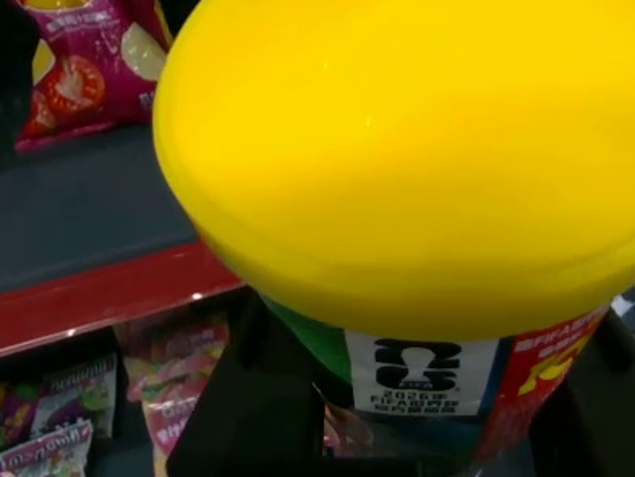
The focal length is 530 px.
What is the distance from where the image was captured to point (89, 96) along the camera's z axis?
0.46m

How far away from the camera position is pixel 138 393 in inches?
28.69

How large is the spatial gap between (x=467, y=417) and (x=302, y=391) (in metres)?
0.02

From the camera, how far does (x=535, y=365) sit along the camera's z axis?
0.06 meters

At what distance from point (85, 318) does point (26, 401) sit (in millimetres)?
491

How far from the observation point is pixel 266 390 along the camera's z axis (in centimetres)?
7.8

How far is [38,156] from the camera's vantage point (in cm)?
47.2

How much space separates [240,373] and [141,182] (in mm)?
370

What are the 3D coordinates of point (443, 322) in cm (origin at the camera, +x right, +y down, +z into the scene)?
(1.2, 0.8, 4.9)

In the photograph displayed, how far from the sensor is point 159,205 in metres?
0.40

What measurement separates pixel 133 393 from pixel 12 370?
204 mm

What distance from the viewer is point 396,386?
0.215ft

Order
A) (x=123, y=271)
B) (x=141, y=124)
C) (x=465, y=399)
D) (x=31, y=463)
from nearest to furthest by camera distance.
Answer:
(x=465, y=399), (x=123, y=271), (x=141, y=124), (x=31, y=463)

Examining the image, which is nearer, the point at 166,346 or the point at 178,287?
the point at 178,287

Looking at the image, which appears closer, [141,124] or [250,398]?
[250,398]

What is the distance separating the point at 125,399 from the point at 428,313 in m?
0.78

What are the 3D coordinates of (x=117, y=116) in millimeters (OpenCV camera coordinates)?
(-172, -106, 474)

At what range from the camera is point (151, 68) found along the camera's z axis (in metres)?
0.45

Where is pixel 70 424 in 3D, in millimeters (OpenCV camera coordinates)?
(-315, 238, 716)

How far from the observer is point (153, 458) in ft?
2.27

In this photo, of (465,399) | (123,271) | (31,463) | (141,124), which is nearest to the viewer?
(465,399)

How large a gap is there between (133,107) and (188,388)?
39.0 centimetres

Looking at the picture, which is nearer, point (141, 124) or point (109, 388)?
point (141, 124)
